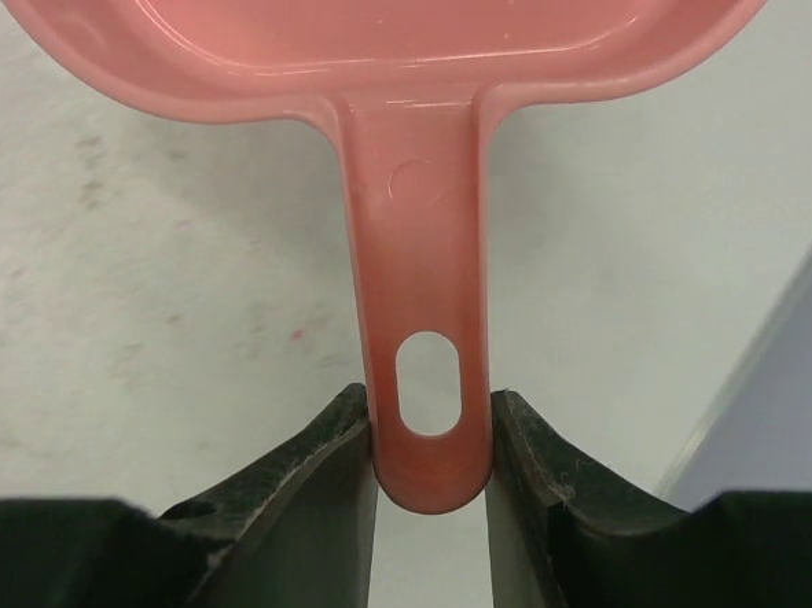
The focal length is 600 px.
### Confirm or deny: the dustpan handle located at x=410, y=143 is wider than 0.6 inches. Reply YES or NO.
YES

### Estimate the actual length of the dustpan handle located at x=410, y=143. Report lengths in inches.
3.4

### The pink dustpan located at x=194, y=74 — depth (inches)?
4.9

